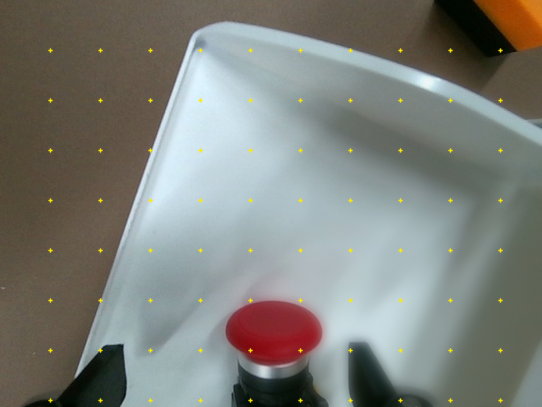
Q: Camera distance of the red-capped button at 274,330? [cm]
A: 14.9
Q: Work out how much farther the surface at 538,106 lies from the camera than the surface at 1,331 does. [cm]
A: 8.0
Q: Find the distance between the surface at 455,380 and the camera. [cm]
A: 17.6
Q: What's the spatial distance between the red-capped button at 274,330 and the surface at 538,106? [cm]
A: 36.5
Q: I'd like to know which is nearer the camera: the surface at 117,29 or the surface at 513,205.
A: surface at 513,205
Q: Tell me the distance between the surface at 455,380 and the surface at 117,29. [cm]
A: 30.3
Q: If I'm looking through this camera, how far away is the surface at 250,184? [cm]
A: 15.7
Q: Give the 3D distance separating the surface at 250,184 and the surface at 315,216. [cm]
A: 3.3
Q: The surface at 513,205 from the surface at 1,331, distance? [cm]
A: 35.8
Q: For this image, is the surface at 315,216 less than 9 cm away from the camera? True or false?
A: false
